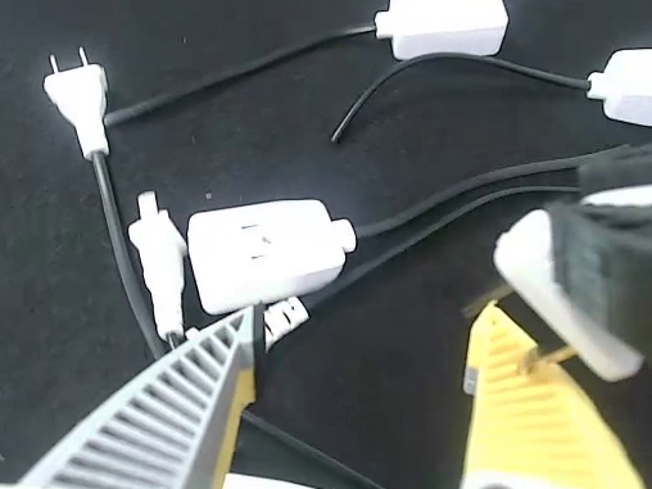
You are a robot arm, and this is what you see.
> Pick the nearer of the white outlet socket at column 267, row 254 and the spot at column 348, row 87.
The white outlet socket at column 267, row 254.
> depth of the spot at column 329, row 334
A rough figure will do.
About 19 centimeters.
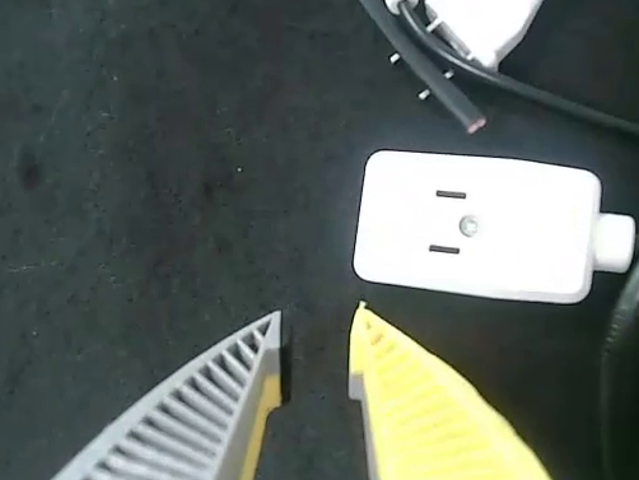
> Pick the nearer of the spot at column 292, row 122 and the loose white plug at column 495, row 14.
The loose white plug at column 495, row 14.
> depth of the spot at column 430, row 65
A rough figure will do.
About 14 centimeters.
